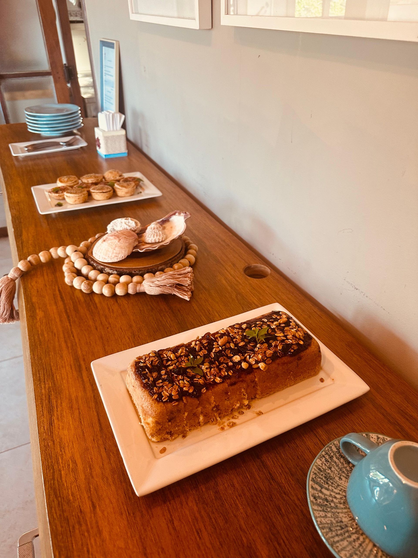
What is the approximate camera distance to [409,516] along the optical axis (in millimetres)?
386

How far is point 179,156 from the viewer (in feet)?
4.72

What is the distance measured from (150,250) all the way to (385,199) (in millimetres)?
526

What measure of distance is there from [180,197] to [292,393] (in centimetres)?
84

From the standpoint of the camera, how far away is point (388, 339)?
0.72m

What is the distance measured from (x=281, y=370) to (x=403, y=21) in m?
0.51

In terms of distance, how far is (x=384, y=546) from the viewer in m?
0.42

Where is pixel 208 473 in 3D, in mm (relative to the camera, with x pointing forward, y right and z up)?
(546, -1, -271)

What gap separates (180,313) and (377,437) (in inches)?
17.1

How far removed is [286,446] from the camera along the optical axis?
579 millimetres

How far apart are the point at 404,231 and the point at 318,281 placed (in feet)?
0.86

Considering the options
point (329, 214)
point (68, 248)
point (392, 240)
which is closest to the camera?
point (392, 240)

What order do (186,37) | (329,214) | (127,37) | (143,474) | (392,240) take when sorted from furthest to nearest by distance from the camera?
(127,37), (186,37), (329,214), (392,240), (143,474)

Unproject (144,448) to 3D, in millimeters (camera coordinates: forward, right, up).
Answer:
(542, -90, -234)

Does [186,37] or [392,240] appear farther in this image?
[186,37]

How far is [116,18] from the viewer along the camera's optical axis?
1698mm

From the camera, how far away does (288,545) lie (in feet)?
1.54

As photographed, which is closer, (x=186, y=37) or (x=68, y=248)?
(x=68, y=248)

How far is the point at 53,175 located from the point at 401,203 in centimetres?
120

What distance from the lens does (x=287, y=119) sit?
0.84m

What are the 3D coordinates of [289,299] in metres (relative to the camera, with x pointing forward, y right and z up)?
(0.86, 0.18, -0.04)

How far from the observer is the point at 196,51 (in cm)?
114

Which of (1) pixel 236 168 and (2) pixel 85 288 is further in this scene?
(1) pixel 236 168
